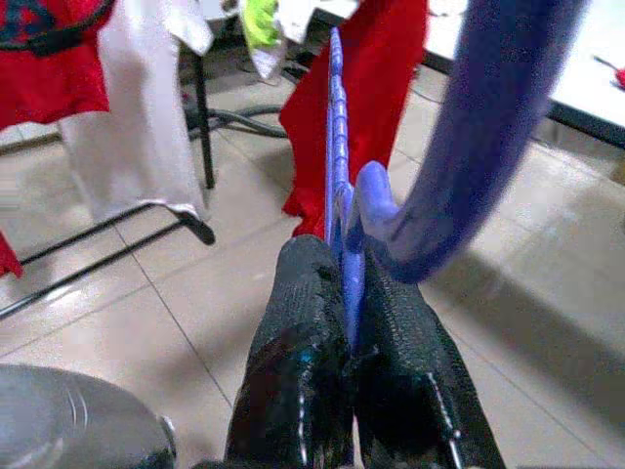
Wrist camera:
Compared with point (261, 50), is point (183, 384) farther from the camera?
yep
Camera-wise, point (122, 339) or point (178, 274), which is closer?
point (122, 339)
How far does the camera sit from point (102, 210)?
1.195 m
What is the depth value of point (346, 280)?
0.075 m
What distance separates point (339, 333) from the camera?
0.061 m
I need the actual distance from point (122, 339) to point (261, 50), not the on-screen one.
0.713 m
